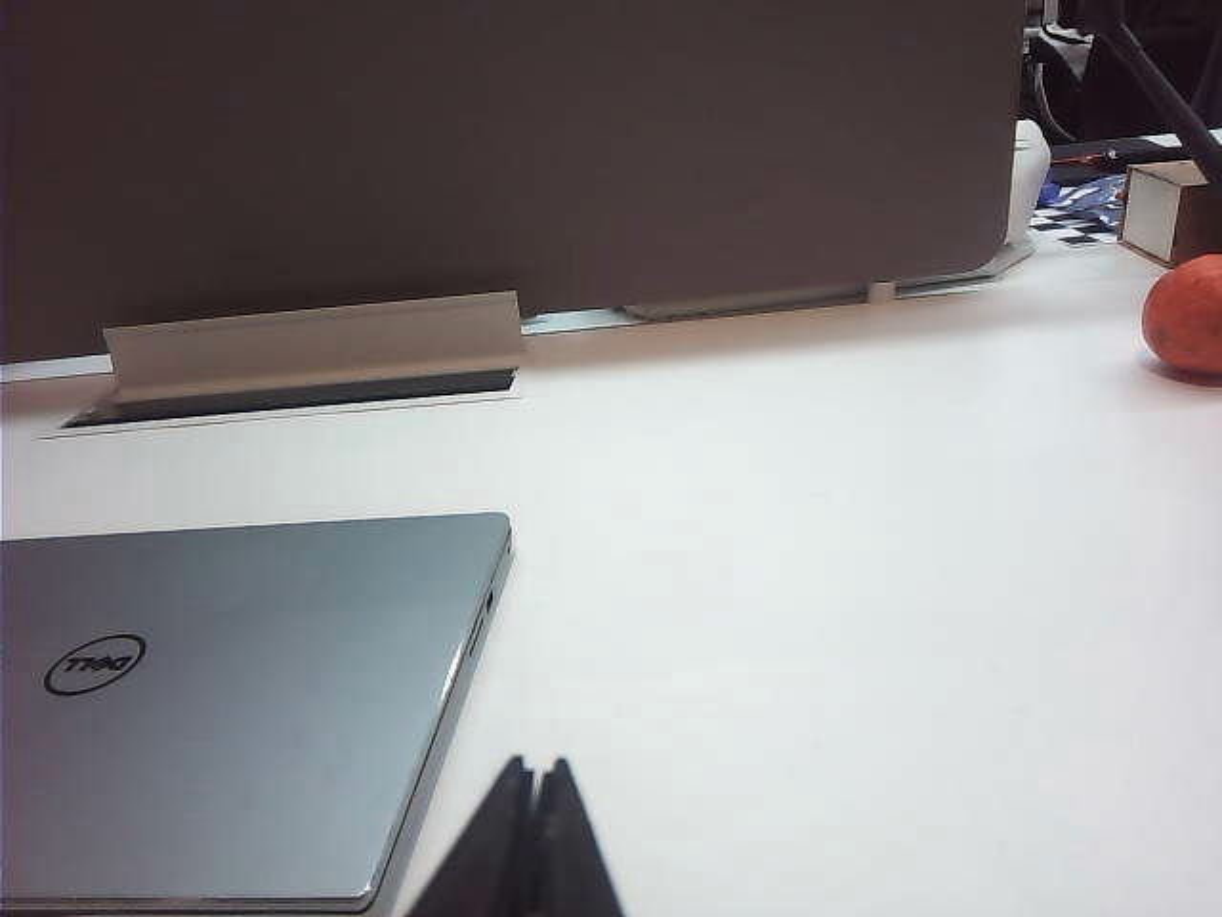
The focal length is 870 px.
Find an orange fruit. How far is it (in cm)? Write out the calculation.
Position in the image: (1184, 318)
Edges: (1181, 264), (1181, 379)
Span in pixels = 379 - 264 = 115 px
Physical span ≈ 7.6 cm
Distance = focal length × physical span / span in pixels = 870 × 7.6 / 115 = 57.5 cm
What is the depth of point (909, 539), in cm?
43.4
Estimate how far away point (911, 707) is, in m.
0.331
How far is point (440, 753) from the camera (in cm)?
32.7
